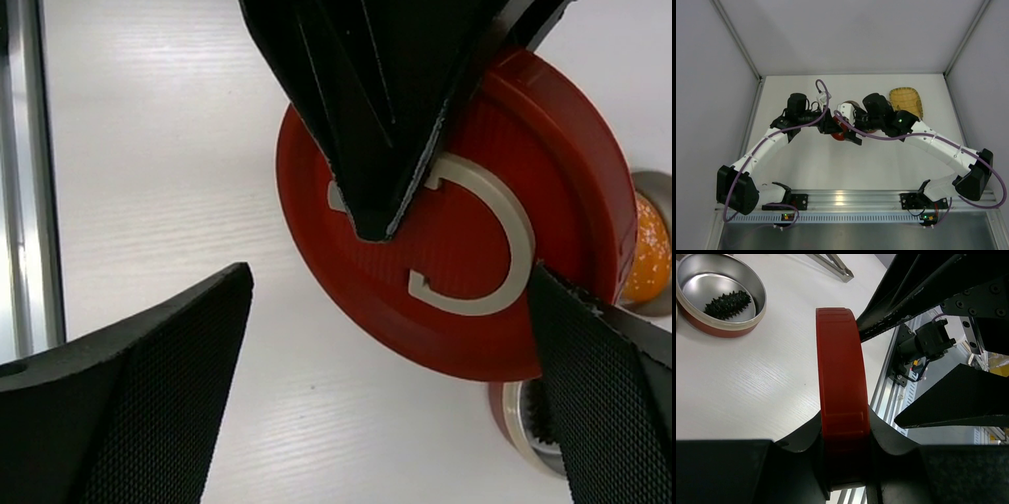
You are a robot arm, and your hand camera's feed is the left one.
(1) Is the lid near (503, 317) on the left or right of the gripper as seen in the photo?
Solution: Right
